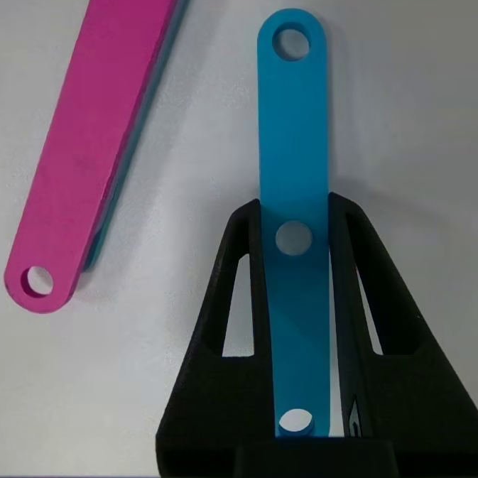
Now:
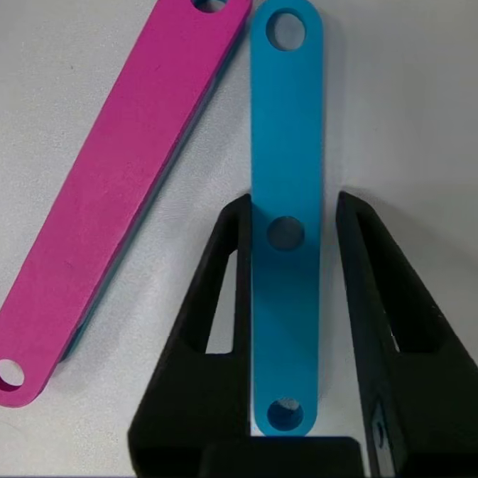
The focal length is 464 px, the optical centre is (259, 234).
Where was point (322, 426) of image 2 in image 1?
hidden
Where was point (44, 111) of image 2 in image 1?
[35, 24]
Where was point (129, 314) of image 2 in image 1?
[143, 213]
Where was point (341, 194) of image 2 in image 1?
moved
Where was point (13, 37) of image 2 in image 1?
out of view
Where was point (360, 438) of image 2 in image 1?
hidden
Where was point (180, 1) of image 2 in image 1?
out of view
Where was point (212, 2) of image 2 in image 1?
out of view
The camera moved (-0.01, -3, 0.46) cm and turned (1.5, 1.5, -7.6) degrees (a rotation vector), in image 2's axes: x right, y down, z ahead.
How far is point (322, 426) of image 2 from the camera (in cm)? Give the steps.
Same point in image 1: hidden, so can't triangulate
Depth ≈ 13.4 cm
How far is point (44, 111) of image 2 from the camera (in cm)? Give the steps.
Same point in image 1: (35, 24)
Lens distortion: small
Corrected for the turn = (35, 24) rotated by (-1.5, -1.5, 7.6) degrees = (52, 8)
Disparity in y = 8 − 111 = -103 px
Pixels from centre = 8 − 234 = -226 px
Depth = (focal length × move down − pixels from centre × move ahead) ÷ disparity = (464 × (-3) − (-226) × 0.46) ÷ (-103) = (-1392 − (-103.96)) ÷ (-103) = -1288.04 ÷ (-103) = 12.5 cm
